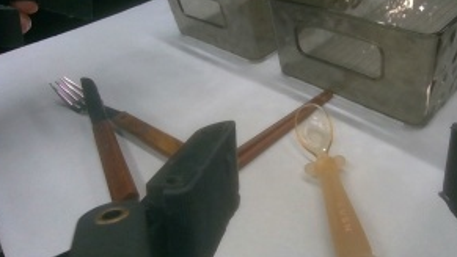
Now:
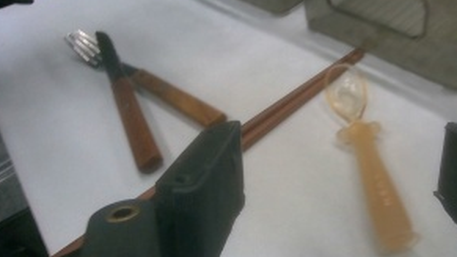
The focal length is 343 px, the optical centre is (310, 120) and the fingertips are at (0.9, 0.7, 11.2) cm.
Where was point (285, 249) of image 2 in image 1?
out of view
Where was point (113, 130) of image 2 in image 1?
[92, 170]
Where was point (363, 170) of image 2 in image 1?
[328, 200]
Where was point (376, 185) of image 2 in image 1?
[339, 213]
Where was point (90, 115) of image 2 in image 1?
[69, 157]
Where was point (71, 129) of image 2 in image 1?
[50, 170]
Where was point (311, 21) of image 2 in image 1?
[284, 66]
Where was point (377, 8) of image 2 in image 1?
[342, 54]
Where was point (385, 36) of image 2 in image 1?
[351, 79]
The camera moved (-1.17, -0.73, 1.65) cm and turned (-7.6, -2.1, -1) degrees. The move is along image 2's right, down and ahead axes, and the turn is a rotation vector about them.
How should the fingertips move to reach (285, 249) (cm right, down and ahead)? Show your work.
In image 1: out of view, so can't triangulate
Depth by eye ~ 17.3 cm
Right of the camera = (x - centre x) * depth / focal length = (285 - 310) * 17.3 / 343 = -1.3 cm
Down from the camera = (y - centre y) * depth / focal length = (249 - 120) * 17.3 / 343 = 6.5 cm
From the fingertips = (right, down, depth) - fingertips = (-1.3, 6.5, 17.3) - (0.9, 0.7, 11.2) = (-2.2, 5.8, 6.1) cm
Would the fingertips close on that exact spot? no
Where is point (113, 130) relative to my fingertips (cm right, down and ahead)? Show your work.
In image 1: (92, 170)
Lens distortion: small
Corrected for the turn = (92, 170) rotated by (7.6, 2.1, 1) degrees = (111, 120)
Parallax in y = 120 - 130 = -10 px
Pixels from centre = 120 - 120 = 0 px
Depth = (focal length * move down - pixels from centre * move ahead) / parallax = (343 * (-0.73) - 0 * 1.65) / (-10) = (-250.39 - 0) / (-10) = -250.39 / (-10) = 25.0 cm
Right of the camera = (x - centre x) * depth / focal length = (113 - 310) * 25.0 / 343 = -14.4 cm
Down from the camera = (y - centre y) * depth / focal length = (130 - 120) * 25.0 / 343 = 0.7 cm
From the fingertips = (right, down, depth) - fingertips = (-14.4, 0.7, 25.0) - (0.9, 0.7, 11.2) = (-15.3, 0.0, 13.8) cm
Would the fingertips close on that exact spot? no
